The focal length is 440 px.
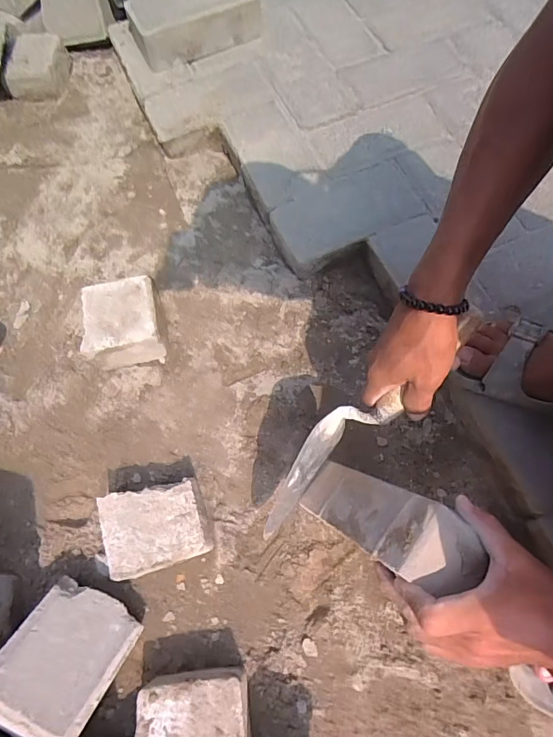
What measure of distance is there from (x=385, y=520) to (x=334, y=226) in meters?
0.43

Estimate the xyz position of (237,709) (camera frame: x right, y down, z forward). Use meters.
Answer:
(-0.038, 0.339, 0.415)

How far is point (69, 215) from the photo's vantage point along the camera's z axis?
73.0cm

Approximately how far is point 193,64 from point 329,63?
227 millimetres

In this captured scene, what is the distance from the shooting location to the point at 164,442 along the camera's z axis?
577 mm

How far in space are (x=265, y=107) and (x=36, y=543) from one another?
72.0cm

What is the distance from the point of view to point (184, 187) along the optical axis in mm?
741

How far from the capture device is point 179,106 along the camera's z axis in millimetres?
725

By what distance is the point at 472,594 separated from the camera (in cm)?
28.6

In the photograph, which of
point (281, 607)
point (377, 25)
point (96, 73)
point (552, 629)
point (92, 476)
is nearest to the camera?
point (552, 629)

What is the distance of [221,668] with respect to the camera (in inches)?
18.37

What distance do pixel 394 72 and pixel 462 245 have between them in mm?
557

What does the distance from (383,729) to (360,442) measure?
12.36 inches

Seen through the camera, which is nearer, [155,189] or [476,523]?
[476,523]

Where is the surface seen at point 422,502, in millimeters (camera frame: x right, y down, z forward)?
(114, 105, 334)

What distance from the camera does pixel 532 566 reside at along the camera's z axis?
302mm

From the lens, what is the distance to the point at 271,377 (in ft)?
1.99

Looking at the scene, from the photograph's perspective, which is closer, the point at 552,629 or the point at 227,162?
the point at 552,629

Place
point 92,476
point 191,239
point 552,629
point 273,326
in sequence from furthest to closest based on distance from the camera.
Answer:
point 191,239
point 273,326
point 92,476
point 552,629

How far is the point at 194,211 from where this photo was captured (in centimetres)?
72.5

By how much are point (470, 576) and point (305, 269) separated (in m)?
0.45

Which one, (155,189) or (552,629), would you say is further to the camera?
(155,189)

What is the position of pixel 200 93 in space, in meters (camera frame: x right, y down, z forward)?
(-0.123, -0.445, 0.740)
